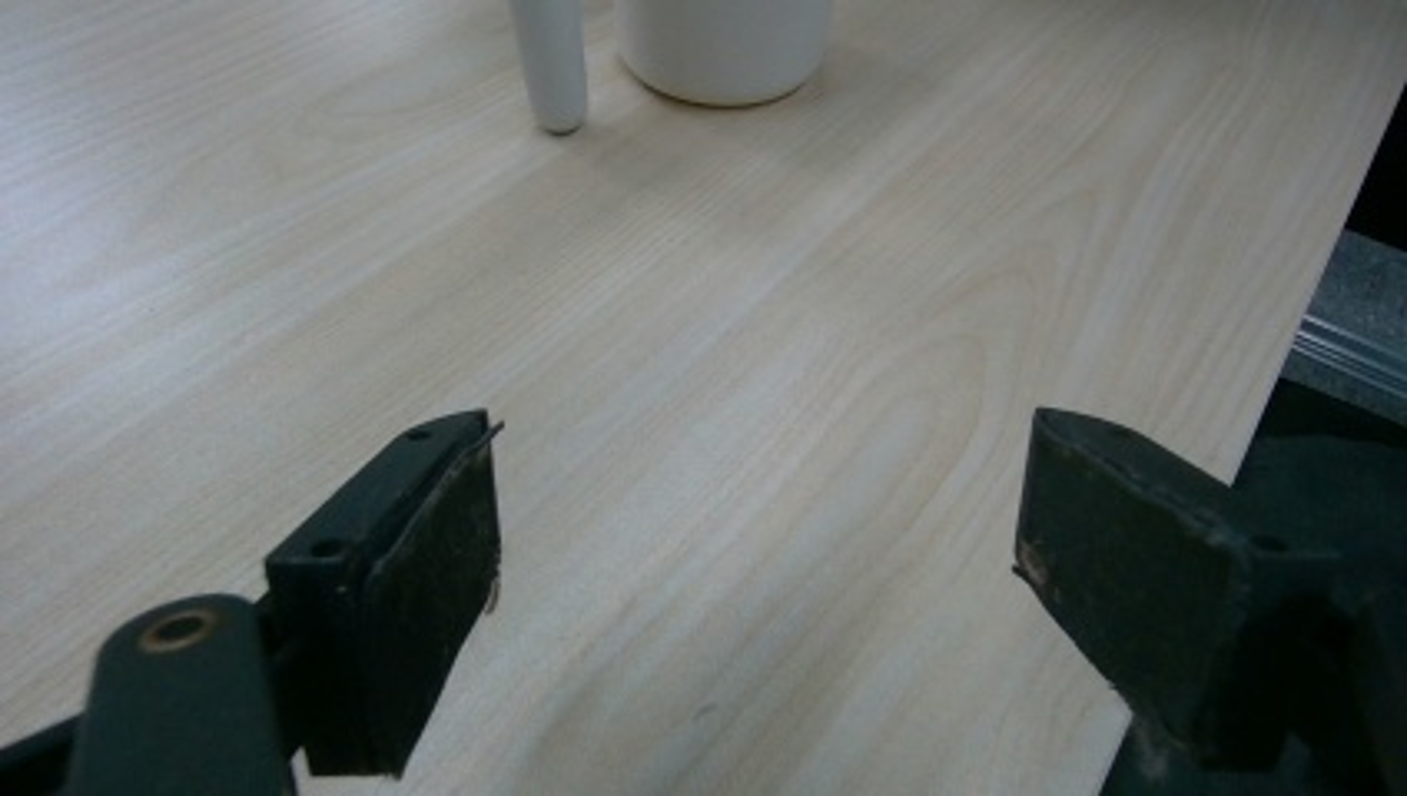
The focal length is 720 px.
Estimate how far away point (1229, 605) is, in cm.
6.3
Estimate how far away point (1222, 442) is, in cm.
16.4
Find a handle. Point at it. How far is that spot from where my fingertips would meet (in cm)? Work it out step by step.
Where the fingertips would meet: pixel (765, 446), depth ≈ 11.4 cm
Handle: pixel (565, 91), depth ≈ 20.7 cm
Ahead = object depth - fingertip depth = 20.7 - 11.4 = 9.3 cm
Right of the fingertips ≈ -4.9 cm
Down from the fingertips ≈ -9.6 cm
Distance = √(ahead² + right² + down²) = √(9.3² + (-4.9)² + (-9.6)²) = 14.2 cm
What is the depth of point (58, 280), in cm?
17.7
